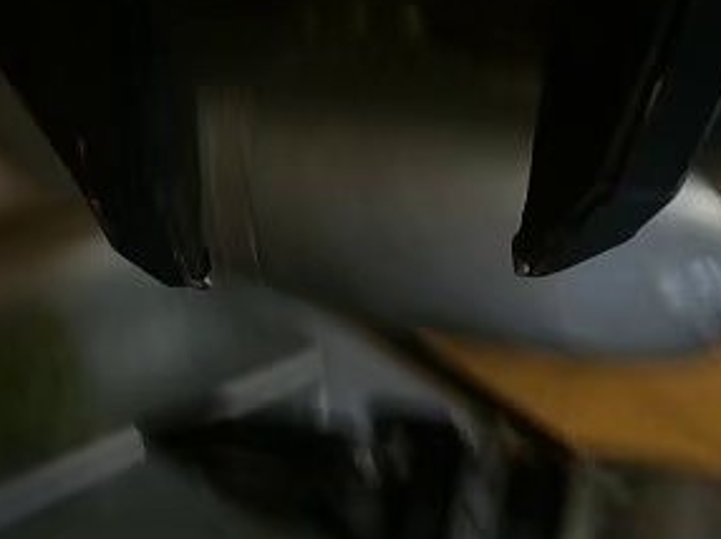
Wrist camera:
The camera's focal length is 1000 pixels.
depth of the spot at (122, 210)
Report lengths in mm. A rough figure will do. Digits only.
92

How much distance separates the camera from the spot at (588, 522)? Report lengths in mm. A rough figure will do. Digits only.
366

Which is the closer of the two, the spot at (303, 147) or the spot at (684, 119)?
spot at (684, 119)

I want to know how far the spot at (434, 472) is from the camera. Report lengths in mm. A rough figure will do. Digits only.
384

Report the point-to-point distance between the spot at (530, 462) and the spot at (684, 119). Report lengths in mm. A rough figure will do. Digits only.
313

